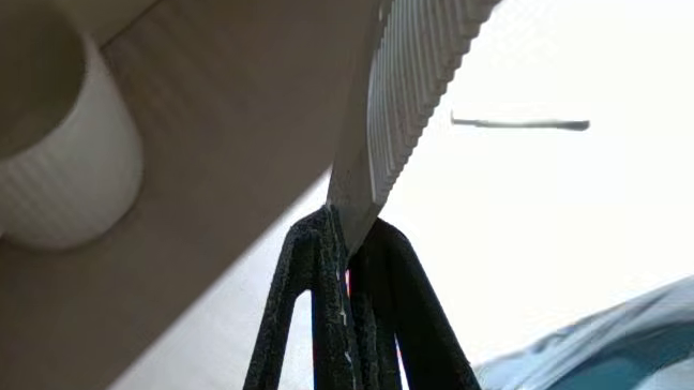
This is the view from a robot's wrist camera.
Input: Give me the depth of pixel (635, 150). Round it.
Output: 38 cm
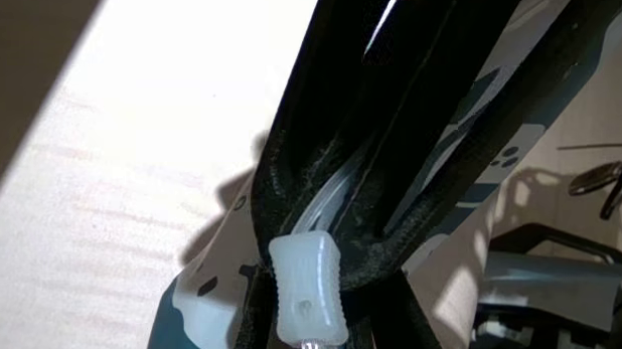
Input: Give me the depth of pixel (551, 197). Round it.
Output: 104 cm
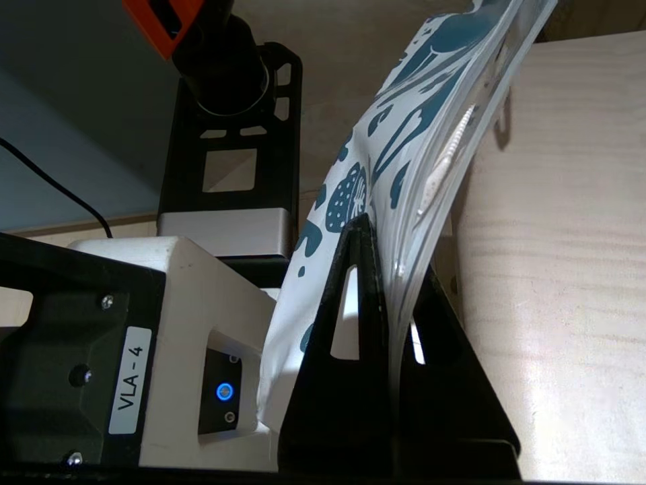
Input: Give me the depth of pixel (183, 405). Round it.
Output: 20 cm
